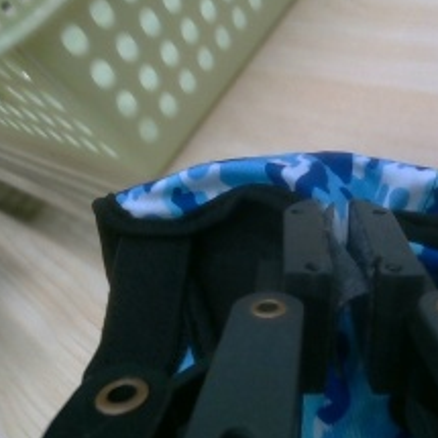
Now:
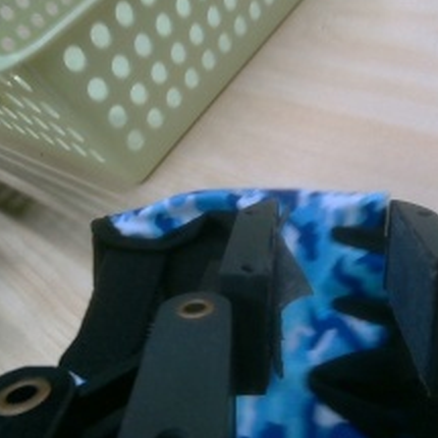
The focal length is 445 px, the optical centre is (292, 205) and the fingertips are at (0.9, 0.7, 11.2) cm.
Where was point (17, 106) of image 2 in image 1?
[19, 101]
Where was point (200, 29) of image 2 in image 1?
[212, 3]
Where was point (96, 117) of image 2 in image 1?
[103, 105]
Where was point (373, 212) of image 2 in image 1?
out of view
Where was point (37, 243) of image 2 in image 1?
[51, 248]
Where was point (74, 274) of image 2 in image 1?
[91, 279]
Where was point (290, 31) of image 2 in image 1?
[309, 2]
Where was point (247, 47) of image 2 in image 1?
[264, 23]
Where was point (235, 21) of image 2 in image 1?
out of view
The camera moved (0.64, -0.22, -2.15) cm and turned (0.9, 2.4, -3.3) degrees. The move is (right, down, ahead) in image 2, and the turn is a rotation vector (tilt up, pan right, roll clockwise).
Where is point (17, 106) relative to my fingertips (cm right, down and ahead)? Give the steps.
Same point in image 1: (19, 101)
Lens distortion: small
Corrected for the turn = (19, 101) rotated by (-0.9, -2.4, 3.3) degrees = (0, 89)
Parallax in x = 0 − 17 = -17 px
Pixels from centre = 0 − 292 = -292 px
Depth = (focal length × move right − pixels from centre × move ahead) ÷ parallax = (445 × 0.64 − (-292) × (-2.15)) ÷ (-17) = (284.8 − 627.8) ÷ (-17) = -343 ÷ (-17) = 20.2 cm
Right of the camera = (x − centre x) × depth ÷ focal length = (17 − 292) × 20.2 ÷ 445 = -12.5 cm
Down from the camera = (y − centre y) × depth ÷ focal length = (106 − 205) × 20.2 ÷ 445 = -4.5 cm
Offset = (right, down, depth) − fingertips = (-12.5, -4.5, 20.2) − (0.9, 0.7, 11.2) = (-13.4, -5.2, 9.0) cm
Would the fingertips close on that exact spot? no
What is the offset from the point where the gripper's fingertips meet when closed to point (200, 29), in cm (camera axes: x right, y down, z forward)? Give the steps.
Same point in image 1: (212, 3)
Lens distortion: small
Corrected for the turn = (212, 3) rotated by (-0.9, -2.4, 3.3) degrees = (205, 5)
Parallax in y = 5 − 29 = -24 px
Pixels from centre = 5 − 205 = -200 px
Depth = (focal length × move down − pixels from centre × move ahead) ÷ parallax = (445 × (-0.22) − (-200) × (-2.15)) ÷ (-24) = (-97.9 − 430) ÷ (-24) = -527.9 ÷ (-24) = 22.0 cm
Right of the camera = (x − centre x) × depth ÷ focal length = (200 − 292) × 22.0 ÷ 445 = -4.5 cm
Down from the camera = (y − centre y) × depth ÷ focal length = (29 − 205) × 22.0 ÷ 445 = -8.7 cm
Offset = (right, down, depth) − fingertips = (-4.5, -8.7, 22.0) − (0.9, 0.7, 11.2) = (-5.4, -9.4, 10.8) cm
Would the fingertips close on that exact spot? no
